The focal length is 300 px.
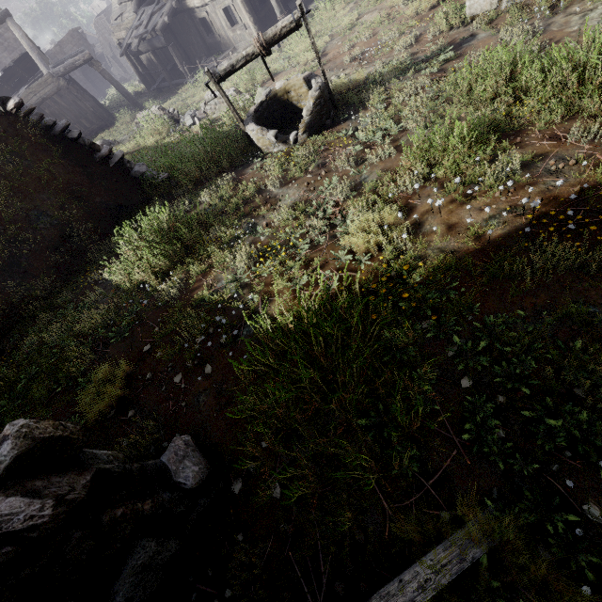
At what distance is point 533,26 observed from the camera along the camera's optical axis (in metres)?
5.88

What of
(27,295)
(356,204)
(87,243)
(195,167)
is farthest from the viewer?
(195,167)

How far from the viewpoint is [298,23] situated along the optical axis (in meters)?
5.63

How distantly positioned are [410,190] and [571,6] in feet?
19.0

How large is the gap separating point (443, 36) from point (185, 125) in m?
9.21

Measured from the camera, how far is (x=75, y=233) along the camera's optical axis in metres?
6.05

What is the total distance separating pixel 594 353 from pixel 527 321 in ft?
1.40

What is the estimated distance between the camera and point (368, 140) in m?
5.38

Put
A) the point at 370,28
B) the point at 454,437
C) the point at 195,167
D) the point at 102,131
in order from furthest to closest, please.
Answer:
1. the point at 102,131
2. the point at 370,28
3. the point at 195,167
4. the point at 454,437

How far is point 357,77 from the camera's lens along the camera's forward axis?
7379 mm

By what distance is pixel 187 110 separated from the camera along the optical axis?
13.4 meters

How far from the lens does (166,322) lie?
4234 millimetres

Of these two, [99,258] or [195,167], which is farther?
[195,167]

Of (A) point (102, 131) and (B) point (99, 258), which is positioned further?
(A) point (102, 131)

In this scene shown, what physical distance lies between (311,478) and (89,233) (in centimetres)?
664

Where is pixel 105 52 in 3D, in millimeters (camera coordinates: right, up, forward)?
(-31490, 40140, 48562)

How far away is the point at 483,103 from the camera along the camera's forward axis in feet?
15.1

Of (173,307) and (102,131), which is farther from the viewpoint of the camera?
(102,131)

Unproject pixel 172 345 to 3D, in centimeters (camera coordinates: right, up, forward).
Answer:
(-165, -57, 387)

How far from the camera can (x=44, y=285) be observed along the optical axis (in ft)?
18.7

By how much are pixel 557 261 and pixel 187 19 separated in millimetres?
24472

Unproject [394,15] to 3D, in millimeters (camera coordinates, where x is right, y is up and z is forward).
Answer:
(3151, 9610, 10133)

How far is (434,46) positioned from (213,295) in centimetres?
796
